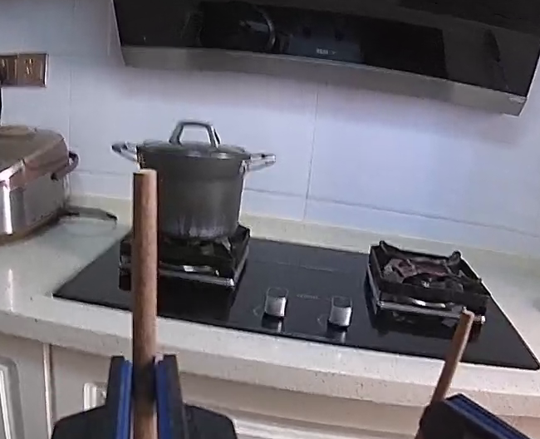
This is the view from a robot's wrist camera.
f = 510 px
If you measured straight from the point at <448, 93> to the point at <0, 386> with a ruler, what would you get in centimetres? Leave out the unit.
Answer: 104.9
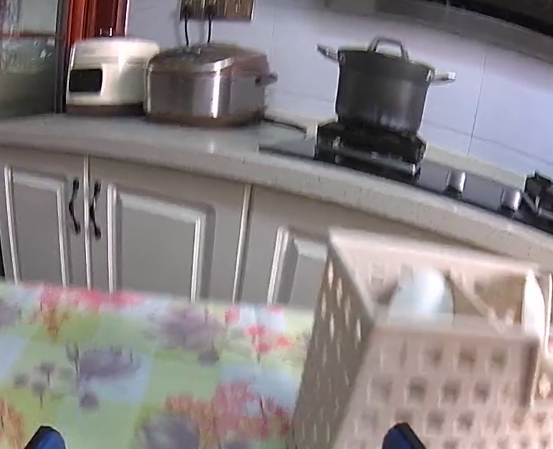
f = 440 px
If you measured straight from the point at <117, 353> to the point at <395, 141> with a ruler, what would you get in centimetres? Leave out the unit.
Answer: 69.1
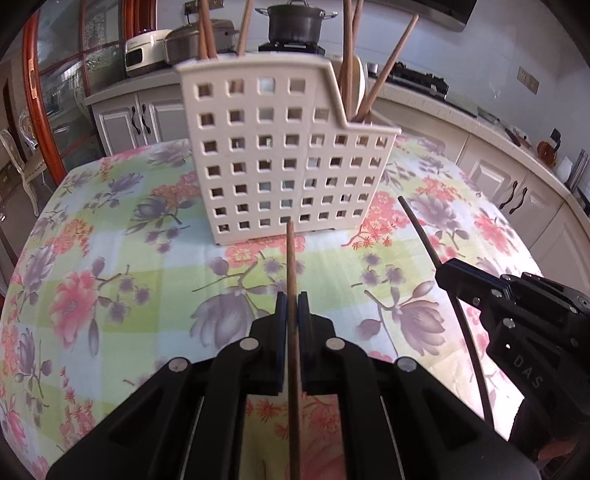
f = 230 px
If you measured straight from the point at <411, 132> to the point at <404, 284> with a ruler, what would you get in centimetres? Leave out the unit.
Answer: 53.7
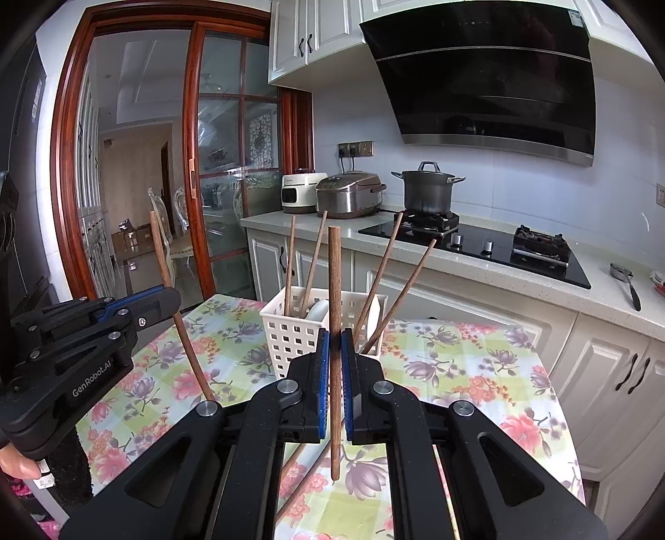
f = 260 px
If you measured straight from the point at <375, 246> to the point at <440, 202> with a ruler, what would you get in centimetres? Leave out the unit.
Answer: 32.1
